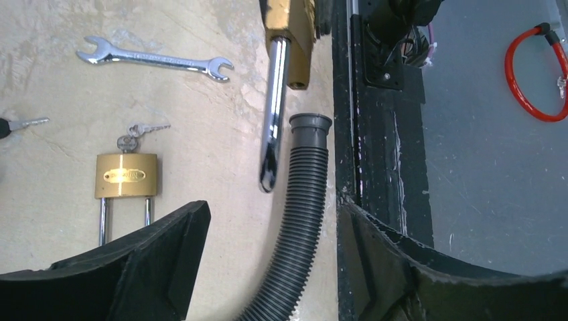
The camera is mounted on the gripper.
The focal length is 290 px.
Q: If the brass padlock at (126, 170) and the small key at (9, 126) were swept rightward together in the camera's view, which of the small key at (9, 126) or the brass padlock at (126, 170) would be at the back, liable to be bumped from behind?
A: The small key.
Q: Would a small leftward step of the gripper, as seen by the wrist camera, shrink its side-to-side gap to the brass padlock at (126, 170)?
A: Yes.
